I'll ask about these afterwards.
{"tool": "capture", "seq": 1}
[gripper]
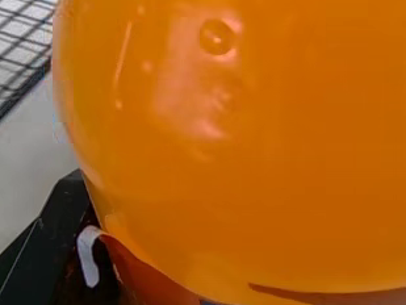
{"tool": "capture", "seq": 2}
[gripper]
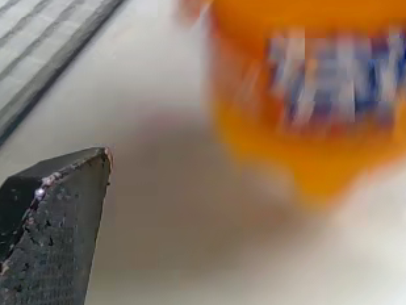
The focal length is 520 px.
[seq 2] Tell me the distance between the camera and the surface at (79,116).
About 181 mm

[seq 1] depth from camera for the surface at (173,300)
About 63 mm

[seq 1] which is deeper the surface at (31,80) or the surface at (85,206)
The surface at (31,80)

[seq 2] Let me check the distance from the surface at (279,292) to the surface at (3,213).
About 90 mm

